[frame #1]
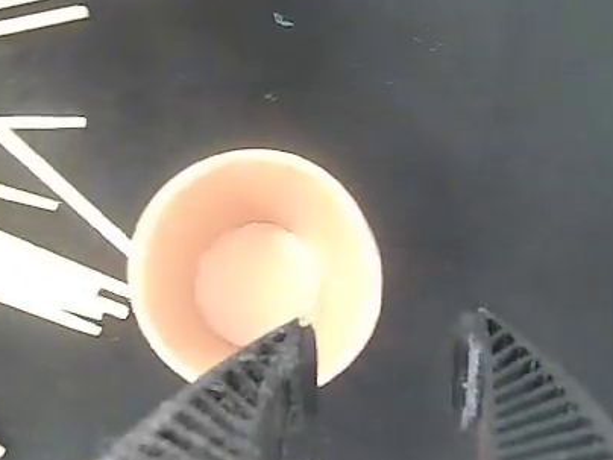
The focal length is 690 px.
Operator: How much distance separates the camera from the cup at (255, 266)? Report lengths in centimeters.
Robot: 31.3 cm
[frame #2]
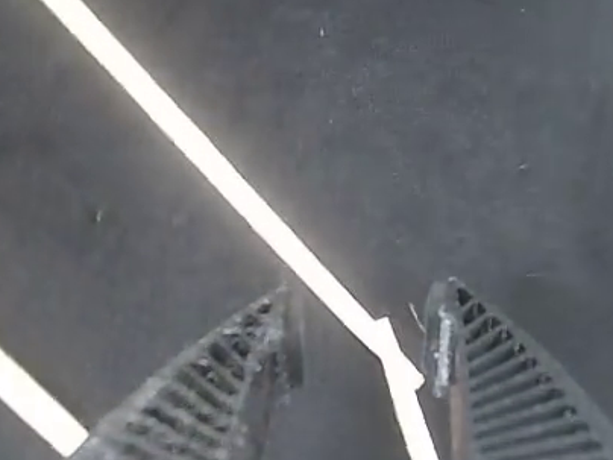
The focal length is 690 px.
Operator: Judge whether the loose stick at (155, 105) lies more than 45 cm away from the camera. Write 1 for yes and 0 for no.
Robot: 0
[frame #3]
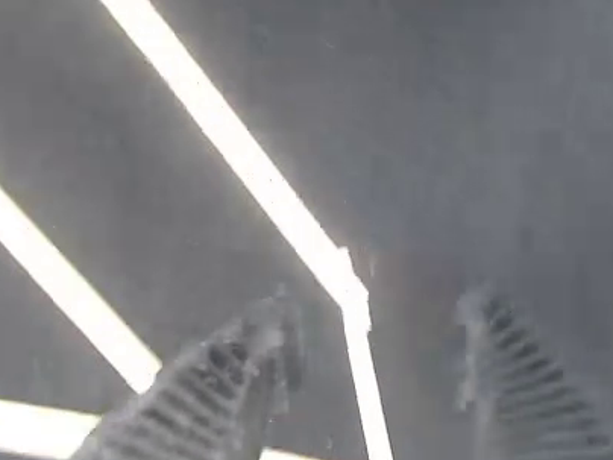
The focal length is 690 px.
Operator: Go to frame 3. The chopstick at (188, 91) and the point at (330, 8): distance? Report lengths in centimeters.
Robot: 5.4 cm
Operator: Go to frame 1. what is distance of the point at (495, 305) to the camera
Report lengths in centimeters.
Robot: 33.0 cm
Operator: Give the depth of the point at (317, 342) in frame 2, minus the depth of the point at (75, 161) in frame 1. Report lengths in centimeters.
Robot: -14.4 cm
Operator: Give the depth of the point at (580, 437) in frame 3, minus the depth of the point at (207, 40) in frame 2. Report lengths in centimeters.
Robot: -9.4 cm
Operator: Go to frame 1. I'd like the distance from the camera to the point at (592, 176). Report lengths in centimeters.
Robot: 33.8 cm
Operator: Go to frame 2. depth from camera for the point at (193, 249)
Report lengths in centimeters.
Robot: 17.5 cm
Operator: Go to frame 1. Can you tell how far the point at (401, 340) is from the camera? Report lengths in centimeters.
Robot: 32.5 cm
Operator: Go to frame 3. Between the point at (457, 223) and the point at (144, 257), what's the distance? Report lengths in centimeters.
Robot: 10.1 cm
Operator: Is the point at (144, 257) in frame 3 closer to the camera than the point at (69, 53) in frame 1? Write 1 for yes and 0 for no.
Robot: 1
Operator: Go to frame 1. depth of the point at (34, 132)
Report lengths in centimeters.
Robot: 31.7 cm
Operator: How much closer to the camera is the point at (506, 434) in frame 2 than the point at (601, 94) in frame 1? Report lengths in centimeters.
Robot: 24.9 cm
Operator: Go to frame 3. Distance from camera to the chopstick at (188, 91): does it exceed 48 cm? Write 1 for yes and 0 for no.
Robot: 0
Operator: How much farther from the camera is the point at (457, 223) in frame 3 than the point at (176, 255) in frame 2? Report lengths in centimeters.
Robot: 5.2 cm
